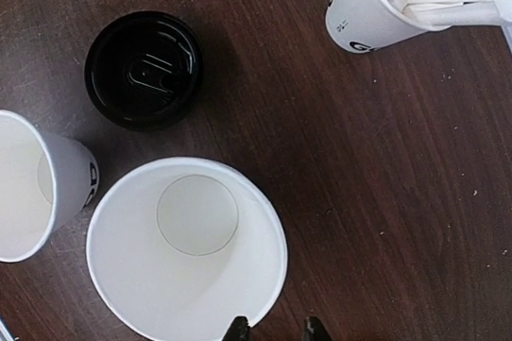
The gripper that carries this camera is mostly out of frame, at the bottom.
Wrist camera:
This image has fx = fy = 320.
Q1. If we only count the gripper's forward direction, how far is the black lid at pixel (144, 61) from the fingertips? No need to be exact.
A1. I'd say 17 cm.

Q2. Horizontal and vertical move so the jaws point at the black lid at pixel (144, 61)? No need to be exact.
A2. Just 10 cm left and 7 cm up.

